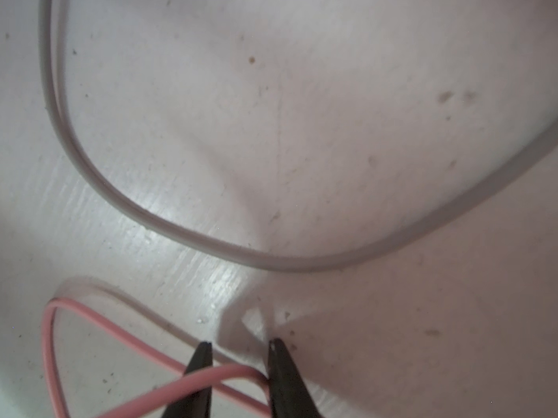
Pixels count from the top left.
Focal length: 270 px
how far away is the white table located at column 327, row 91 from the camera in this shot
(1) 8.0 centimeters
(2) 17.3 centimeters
(1)

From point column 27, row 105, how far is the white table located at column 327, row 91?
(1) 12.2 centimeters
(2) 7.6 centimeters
(1)

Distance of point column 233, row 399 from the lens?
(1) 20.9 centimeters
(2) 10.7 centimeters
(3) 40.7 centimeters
(2)

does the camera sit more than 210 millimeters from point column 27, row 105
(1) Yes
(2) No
(2)

